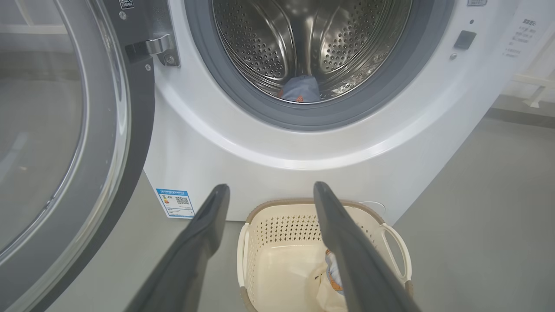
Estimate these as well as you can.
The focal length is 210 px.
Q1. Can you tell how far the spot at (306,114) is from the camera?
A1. I'd say 0.350 m.

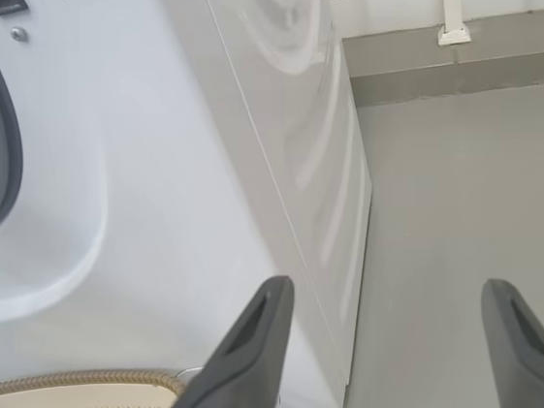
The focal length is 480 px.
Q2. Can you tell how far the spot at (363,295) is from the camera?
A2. I'd say 0.627 m.

